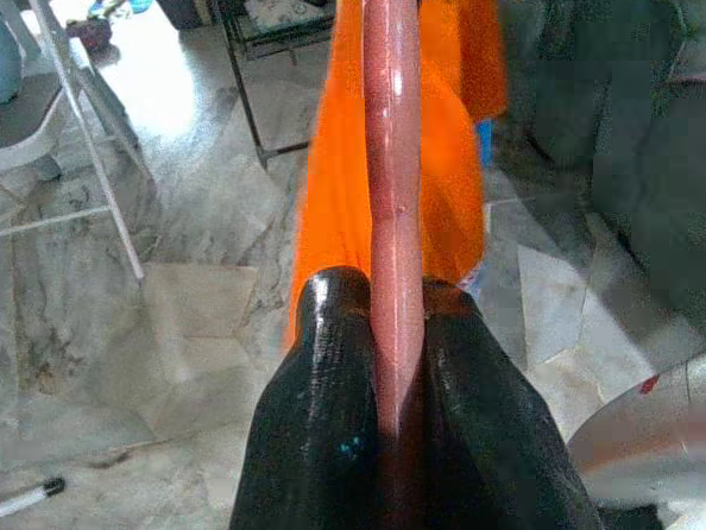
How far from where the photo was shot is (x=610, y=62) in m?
0.95

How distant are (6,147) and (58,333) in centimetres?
42.3

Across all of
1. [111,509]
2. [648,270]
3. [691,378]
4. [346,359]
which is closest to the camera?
[346,359]

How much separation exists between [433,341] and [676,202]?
99.2cm

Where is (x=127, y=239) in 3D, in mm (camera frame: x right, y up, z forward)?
(-541, 61, 1144)

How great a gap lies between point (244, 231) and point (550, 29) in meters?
0.88

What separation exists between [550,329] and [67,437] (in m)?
0.98

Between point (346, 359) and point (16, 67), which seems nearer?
point (346, 359)

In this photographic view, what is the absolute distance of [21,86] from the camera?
109.8cm

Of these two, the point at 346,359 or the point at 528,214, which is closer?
the point at 346,359

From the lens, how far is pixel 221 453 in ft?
2.89

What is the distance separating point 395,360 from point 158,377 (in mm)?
1036

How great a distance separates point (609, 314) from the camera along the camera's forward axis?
3.229 feet

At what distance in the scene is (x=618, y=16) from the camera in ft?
2.93

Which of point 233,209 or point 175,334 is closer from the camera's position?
point 175,334

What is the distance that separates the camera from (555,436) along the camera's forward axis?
2.38 inches

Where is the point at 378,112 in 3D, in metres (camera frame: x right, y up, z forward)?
(0.004, 0.025, 0.078)

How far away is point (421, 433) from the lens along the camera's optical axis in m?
0.07

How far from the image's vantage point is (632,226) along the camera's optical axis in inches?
40.29

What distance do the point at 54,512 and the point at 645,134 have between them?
1280 mm

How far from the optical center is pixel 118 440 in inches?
35.88

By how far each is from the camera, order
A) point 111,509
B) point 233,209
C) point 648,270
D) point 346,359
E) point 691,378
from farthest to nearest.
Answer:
1. point 233,209
2. point 648,270
3. point 111,509
4. point 691,378
5. point 346,359

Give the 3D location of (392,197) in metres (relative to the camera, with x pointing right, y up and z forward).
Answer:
(0.006, 0.011, 0.075)
